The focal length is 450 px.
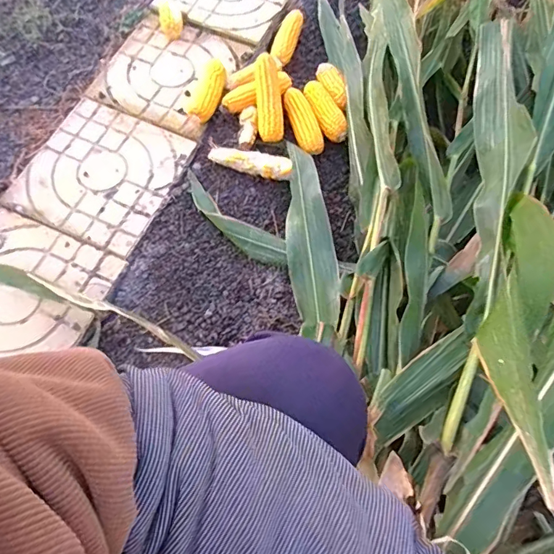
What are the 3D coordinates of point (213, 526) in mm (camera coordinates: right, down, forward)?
(-40, 156, 282)

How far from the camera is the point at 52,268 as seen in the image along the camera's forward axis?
81.5cm

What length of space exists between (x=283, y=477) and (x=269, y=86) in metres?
0.79

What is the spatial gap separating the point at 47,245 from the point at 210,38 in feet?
1.93

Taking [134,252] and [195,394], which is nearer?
[195,394]

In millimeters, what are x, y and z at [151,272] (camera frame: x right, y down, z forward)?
(-227, -7, 817)

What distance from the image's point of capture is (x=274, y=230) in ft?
2.79

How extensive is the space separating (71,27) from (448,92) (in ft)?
2.83

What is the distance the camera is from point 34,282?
78.5 centimetres

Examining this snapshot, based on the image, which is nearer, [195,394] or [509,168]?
[195,394]

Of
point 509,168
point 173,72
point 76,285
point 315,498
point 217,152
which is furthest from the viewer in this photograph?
point 173,72

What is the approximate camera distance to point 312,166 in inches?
33.18

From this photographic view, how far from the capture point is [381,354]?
670 mm

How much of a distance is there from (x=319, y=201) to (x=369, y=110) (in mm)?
198

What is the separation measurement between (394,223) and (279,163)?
0.805 ft

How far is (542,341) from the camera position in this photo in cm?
56.7

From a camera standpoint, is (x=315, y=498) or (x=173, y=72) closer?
(x=315, y=498)

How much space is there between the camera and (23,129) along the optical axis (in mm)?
940

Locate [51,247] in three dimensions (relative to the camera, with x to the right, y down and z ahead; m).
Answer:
(-0.414, -0.054, 0.830)

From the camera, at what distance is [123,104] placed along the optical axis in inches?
37.93

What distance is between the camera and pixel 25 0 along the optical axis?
1062mm

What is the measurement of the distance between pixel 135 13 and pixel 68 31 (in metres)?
0.16

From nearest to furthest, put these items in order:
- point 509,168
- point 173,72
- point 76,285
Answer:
point 509,168 → point 76,285 → point 173,72
